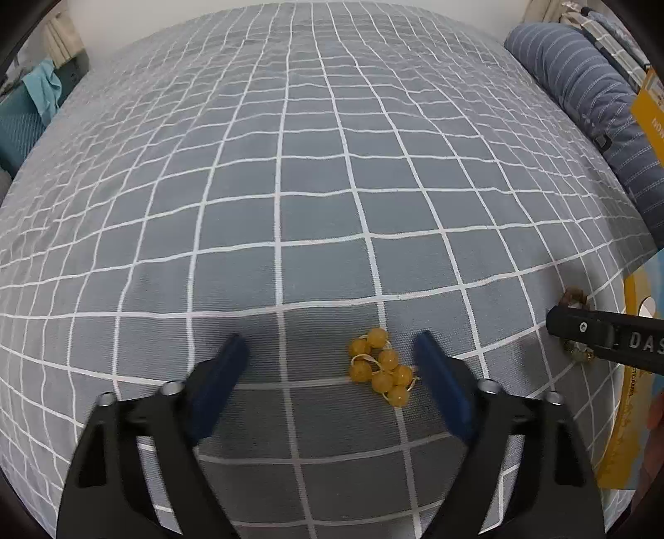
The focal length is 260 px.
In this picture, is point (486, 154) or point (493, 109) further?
point (493, 109)

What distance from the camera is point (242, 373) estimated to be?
105 mm

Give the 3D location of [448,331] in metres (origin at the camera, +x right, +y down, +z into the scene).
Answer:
(0.060, 0.030, 0.117)

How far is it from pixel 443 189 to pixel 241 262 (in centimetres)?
14.3

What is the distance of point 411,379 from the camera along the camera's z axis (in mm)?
106

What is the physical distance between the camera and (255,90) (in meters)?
0.231

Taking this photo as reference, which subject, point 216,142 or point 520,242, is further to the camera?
point 216,142

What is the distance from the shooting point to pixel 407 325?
4.67 inches

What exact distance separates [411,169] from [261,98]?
17.9cm

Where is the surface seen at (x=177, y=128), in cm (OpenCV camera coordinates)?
(-15.9, -15.0, 19.9)

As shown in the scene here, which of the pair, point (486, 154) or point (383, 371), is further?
point (486, 154)

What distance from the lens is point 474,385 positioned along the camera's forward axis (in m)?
0.071

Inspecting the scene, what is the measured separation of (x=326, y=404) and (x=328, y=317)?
4.1 centimetres

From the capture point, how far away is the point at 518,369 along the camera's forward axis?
0.105 metres

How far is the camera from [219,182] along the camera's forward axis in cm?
15.7

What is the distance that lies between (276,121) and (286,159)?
63 mm

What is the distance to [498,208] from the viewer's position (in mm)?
160

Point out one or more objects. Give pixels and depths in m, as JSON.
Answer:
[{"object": "bed", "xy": [291, 207], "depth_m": 0.148}]
